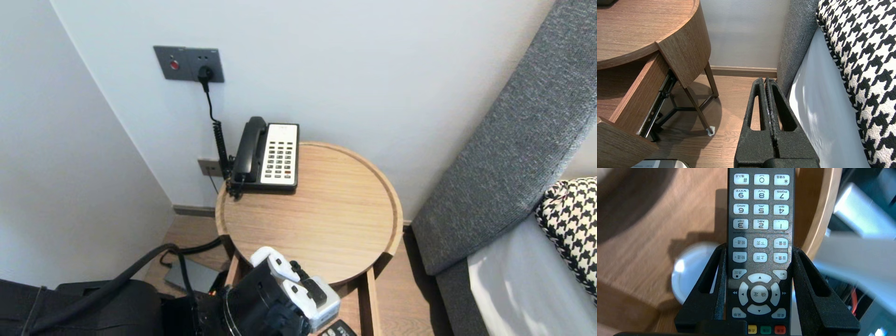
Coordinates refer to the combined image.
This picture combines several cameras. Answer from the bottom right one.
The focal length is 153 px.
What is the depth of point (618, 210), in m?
0.182
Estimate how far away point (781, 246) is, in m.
0.085
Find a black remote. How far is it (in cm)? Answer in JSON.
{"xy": [760, 238], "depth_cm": 8.6}
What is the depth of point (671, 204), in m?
0.196
